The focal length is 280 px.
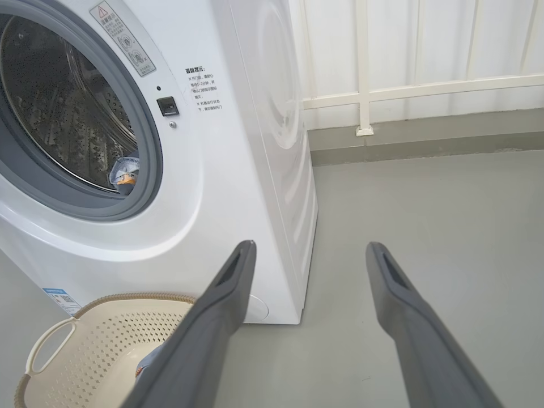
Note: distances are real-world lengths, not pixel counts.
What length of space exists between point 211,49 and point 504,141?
1.117m

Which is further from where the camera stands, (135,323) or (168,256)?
(135,323)

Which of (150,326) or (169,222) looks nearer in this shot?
(169,222)

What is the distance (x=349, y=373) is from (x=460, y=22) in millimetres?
1156

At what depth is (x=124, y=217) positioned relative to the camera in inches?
19.10

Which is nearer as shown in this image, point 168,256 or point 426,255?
point 168,256

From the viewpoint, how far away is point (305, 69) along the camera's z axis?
1065 mm

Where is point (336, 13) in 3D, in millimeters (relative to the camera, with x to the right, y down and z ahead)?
(231, -678, 952)

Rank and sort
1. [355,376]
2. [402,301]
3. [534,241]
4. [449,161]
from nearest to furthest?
[402,301] < [355,376] < [534,241] < [449,161]

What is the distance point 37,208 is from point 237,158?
1.347ft

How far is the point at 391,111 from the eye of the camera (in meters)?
1.164

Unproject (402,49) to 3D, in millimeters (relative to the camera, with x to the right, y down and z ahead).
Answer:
(484, -580, 974)

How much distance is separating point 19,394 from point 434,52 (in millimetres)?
1407

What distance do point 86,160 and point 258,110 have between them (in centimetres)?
41.8

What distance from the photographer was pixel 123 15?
299 millimetres

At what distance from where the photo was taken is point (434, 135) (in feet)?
3.324

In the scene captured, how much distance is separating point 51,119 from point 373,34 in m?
1.006

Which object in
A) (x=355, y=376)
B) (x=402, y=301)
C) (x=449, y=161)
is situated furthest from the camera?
(x=449, y=161)

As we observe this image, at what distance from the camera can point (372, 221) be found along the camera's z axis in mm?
778

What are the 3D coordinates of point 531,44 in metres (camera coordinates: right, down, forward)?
(0.916, -0.569, 0.846)

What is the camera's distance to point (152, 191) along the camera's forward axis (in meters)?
0.436

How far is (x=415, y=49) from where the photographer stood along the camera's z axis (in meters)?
0.962

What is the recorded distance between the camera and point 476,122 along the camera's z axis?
3.356 ft
